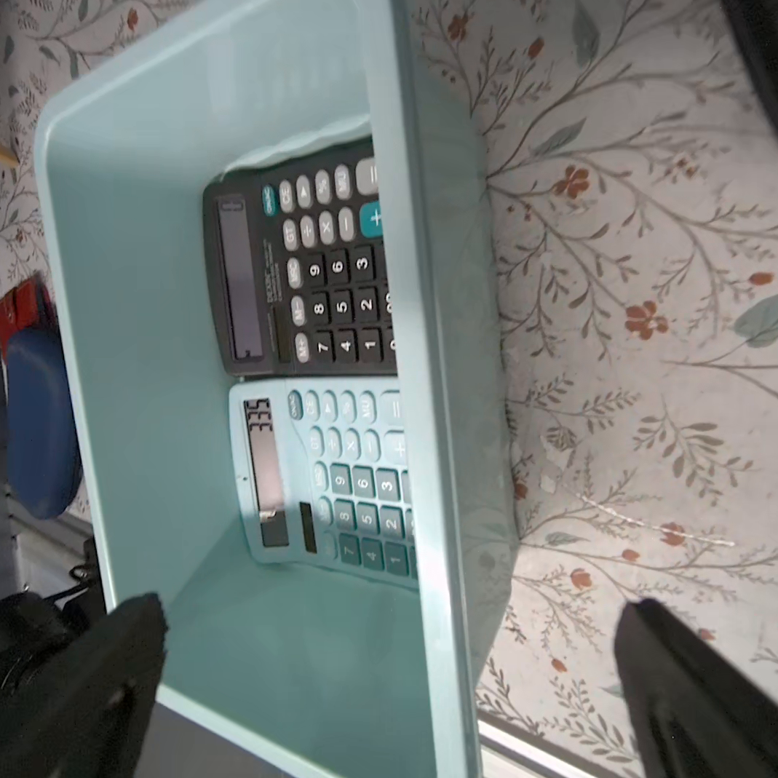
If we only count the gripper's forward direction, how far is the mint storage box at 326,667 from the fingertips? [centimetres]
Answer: about 9.1cm
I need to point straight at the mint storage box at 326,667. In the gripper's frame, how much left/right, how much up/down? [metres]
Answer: left: 0.036m and down: 0.159m
